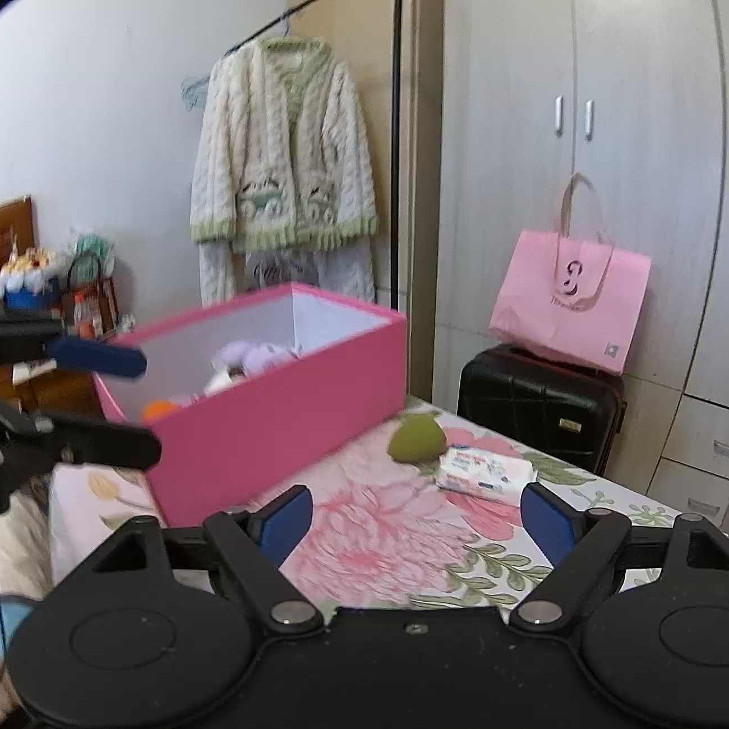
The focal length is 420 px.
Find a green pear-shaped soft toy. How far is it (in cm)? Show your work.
Pixel: (417, 439)
Edge pixels: (389, 442), (446, 436)
Span in the image = √((446 − 389)² + (442 − 436)²) = 57 px
True span ≈ 5.2 cm
Distance = focal length × true span / span in the image = 420 × 5.2 / 57 = 38.3 cm
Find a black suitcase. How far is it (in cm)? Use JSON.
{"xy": [538, 404], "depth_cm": 84.4}
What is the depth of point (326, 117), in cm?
100.3
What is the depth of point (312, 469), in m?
0.38
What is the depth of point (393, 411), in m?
0.46
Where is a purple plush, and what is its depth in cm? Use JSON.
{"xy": [252, 356], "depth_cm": 38.8}
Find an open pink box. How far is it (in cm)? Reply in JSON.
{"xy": [275, 415], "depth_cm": 32.6}
